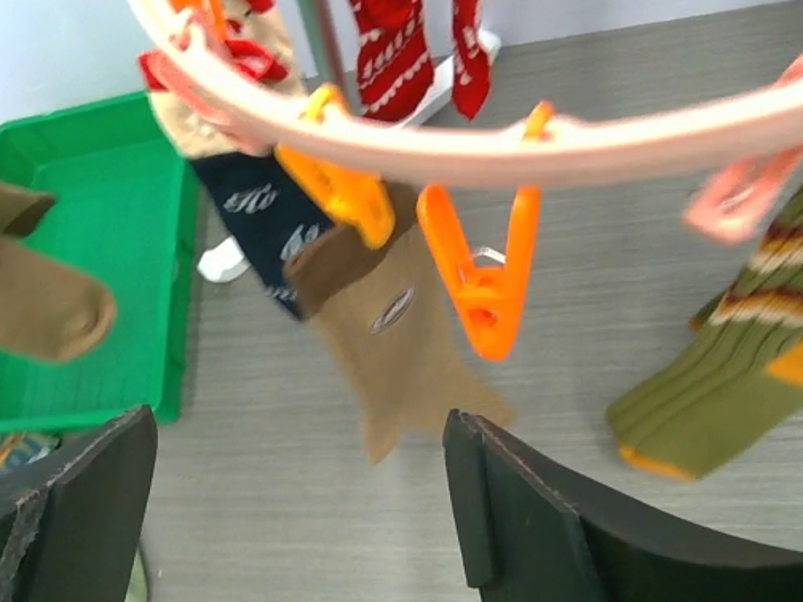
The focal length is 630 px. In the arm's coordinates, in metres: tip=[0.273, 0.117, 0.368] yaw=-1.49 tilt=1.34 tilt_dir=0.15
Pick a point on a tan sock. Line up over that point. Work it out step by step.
Tan sock: at (31, 305)
Spot straight below the gripper: (442, 582)
Gap right in the picture ≈ -0.253 m
Gap up in the picture ≈ 0.171 m
Picture right, in the arm's axes = (cos(yaw), sin(yaw)) = (cos(-1.49), sin(-1.49)) = (0.081, -0.997)
Picture up, in the arm's axes = (-sin(yaw), cos(yaw)) = (0.997, 0.081)
Move = gap right * picture right + gap up * picture up = -0.253 * (0.081, -0.997) + 0.171 * (0.997, 0.081) = (0.150, 0.266) m
Goal = tip + move = (0.273, 0.117) + (0.150, 0.266) = (0.423, 0.383) m
Distance to move = sqrt(0.150^2 + 0.266^2) = 0.305 m
Already lined up (within 0.02 m)? 0.305 >= 0.02, so no
